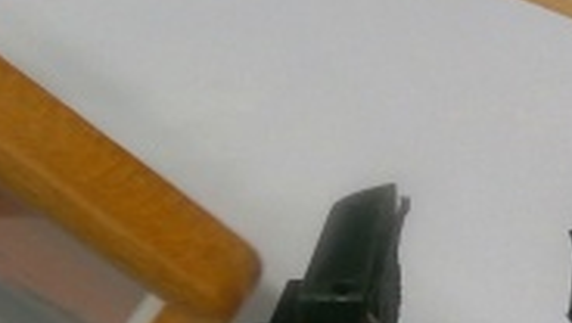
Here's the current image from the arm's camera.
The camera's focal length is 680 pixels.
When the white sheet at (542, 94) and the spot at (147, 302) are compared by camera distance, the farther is the white sheet at (542, 94).
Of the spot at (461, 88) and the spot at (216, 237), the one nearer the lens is the spot at (216, 237).
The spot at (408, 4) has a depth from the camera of 44.2 cm.
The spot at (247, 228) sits 30.7 cm from the camera.
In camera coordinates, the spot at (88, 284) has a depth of 16.0 cm.
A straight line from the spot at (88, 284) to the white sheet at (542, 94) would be 27.3 cm long.
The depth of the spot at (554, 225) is 28.1 cm.
